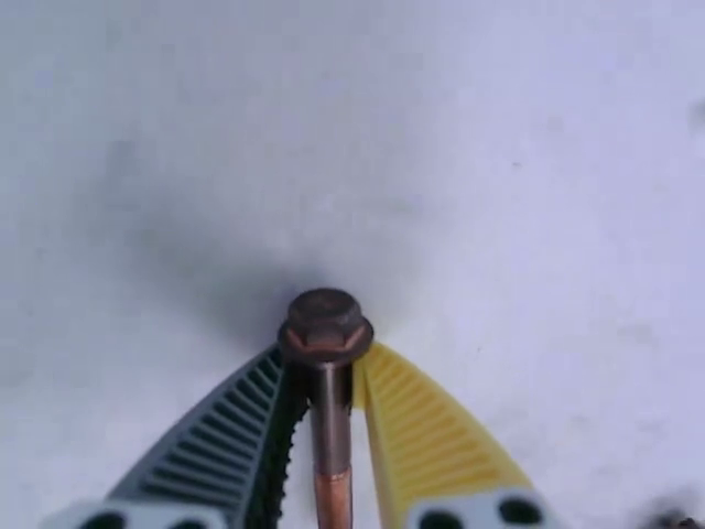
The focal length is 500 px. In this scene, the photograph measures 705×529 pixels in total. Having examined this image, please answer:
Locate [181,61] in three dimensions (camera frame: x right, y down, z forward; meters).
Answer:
(-0.035, -0.042, 0.102)

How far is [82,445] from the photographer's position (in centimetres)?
12.6

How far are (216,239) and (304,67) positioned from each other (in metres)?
0.043

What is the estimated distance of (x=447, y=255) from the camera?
0.126 metres

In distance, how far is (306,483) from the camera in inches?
5.62

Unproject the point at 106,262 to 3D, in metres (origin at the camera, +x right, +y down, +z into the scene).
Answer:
(-0.056, -0.001, 0.112)

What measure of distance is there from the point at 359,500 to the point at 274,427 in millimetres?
67

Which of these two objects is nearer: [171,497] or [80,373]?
[171,497]

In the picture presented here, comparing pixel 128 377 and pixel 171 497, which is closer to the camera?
pixel 171 497

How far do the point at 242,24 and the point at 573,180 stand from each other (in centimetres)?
8.5

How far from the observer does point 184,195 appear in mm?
110

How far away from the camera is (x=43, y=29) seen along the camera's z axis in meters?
0.096

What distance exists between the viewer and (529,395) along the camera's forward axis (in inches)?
5.69

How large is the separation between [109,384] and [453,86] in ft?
0.353

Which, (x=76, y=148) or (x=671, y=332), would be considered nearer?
(x=76, y=148)

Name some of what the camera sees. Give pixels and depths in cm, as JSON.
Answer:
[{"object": "copper bolt", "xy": [326, 374], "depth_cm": 10.9}]

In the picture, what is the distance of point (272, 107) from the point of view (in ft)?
0.352

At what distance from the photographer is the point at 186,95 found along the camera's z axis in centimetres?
10.4
